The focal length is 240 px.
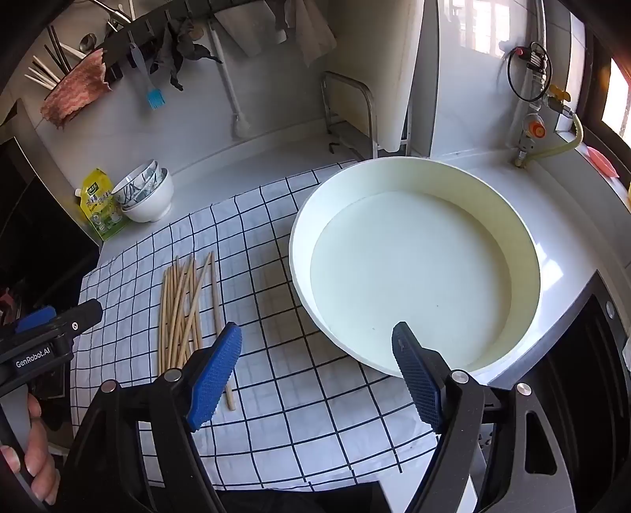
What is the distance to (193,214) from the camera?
38.8cm

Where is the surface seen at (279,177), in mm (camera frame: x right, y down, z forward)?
(-72, -180, 448)

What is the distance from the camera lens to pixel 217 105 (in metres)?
0.39

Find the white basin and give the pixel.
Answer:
[529,253]

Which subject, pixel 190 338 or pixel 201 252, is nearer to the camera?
pixel 190 338

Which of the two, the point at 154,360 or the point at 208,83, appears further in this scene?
the point at 208,83

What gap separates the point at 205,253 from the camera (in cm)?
36.4

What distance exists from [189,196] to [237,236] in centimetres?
21.6

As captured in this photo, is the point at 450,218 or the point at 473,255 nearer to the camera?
the point at 473,255

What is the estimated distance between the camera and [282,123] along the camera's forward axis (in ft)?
1.57

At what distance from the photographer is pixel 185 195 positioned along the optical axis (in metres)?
0.48

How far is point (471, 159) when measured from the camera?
0.37m

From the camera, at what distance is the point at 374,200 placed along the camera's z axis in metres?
0.33

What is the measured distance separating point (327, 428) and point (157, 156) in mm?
604

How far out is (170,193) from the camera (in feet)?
1.39

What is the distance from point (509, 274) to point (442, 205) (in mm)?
139

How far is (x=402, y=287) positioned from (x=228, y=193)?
14.69 inches

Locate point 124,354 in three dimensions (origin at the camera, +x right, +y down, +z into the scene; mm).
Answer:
(-311, 138, 283)
